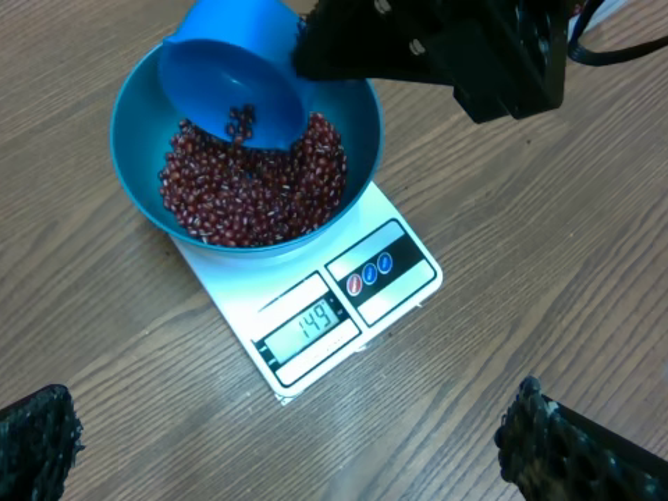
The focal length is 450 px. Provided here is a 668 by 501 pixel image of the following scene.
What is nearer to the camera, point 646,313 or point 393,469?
point 393,469

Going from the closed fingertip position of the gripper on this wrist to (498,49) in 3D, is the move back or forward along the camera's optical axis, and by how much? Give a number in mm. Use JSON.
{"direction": "forward", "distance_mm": 31}

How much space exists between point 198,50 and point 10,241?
0.237 metres

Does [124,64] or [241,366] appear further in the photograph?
[124,64]

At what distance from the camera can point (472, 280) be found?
0.362 m

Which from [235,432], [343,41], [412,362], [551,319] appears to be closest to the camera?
[343,41]

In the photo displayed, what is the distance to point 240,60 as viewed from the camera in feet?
0.738

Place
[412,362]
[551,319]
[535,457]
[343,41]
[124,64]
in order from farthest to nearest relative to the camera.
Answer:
[124,64] → [551,319] → [412,362] → [343,41] → [535,457]

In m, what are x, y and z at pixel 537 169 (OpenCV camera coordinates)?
(0.174, -0.070, 0.402)

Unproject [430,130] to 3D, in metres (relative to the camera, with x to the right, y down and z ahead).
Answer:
(0.084, -0.106, 0.406)

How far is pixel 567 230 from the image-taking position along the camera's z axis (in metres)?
0.385

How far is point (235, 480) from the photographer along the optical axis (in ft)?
0.974

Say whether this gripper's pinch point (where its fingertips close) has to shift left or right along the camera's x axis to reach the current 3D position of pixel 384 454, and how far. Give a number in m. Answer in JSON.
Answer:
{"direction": "right", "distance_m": 0.043}

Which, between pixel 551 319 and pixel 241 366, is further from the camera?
pixel 551 319

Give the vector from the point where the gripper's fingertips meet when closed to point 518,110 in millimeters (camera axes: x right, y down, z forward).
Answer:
(65, -77, 48)

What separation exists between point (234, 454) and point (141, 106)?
242 mm

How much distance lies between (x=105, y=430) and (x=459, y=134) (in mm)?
367

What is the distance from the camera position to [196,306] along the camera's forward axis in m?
0.333

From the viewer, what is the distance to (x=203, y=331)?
0.327 metres

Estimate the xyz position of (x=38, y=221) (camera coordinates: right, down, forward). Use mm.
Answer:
(-237, -23, 343)

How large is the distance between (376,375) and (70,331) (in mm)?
227

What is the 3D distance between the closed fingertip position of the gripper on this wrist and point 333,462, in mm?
240

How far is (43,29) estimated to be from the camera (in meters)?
0.406

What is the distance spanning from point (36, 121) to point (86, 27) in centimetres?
11.0

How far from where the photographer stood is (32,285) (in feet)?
1.068

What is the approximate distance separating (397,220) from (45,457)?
0.969 ft

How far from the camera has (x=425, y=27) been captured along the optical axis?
13.6 centimetres
